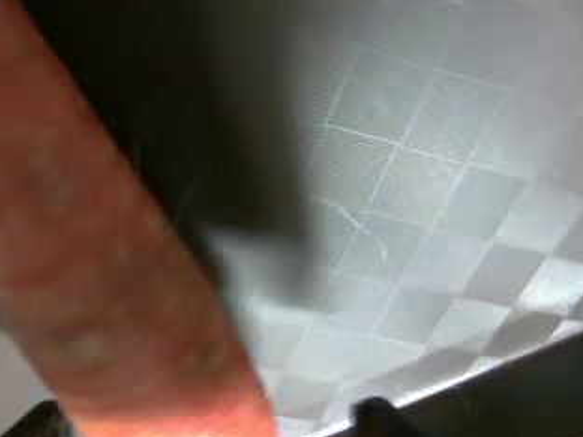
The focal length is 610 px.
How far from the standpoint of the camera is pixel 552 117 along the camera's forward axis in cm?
10.1

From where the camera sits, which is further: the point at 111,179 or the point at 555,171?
the point at 555,171

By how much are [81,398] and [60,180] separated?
0.03m

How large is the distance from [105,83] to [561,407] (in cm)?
10.4

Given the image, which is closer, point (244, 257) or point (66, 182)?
point (66, 182)

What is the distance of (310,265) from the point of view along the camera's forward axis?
106 millimetres

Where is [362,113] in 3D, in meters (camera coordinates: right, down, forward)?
(0.010, -0.016, 0.093)

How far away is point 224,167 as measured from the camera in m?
0.09

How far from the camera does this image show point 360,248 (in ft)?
0.35

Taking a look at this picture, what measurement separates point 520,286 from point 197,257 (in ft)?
0.20

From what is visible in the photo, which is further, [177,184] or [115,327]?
[177,184]

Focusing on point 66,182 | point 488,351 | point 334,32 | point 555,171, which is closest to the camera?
point 66,182

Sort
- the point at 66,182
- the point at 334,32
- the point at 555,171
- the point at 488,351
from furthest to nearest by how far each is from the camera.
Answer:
1. the point at 488,351
2. the point at 555,171
3. the point at 334,32
4. the point at 66,182

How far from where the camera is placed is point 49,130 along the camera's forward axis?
6.3 centimetres

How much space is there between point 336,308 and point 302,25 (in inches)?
2.05

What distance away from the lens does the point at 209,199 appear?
0.10 meters

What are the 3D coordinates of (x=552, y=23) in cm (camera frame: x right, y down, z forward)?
(3.7, -2.8, 9.2)

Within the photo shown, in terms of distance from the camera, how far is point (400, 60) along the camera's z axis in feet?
0.29

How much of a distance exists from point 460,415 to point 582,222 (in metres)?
0.04

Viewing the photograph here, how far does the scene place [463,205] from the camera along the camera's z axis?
0.11 m

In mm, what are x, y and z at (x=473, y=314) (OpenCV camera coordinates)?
(34, 18, 120)

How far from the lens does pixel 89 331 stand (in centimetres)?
7.0
